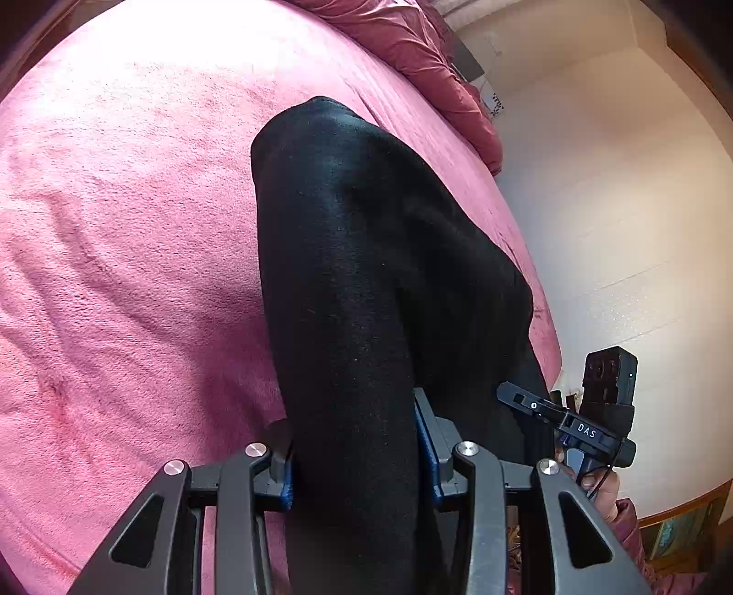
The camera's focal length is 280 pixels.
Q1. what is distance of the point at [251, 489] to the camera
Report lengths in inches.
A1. about 2.4 in

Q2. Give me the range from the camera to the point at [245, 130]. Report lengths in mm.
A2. about 171 mm

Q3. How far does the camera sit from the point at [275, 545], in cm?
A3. about 11.2 cm

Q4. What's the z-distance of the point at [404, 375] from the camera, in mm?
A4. about 99 mm

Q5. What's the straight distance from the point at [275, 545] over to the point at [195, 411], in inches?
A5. about 3.4 in

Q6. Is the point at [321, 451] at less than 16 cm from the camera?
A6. yep

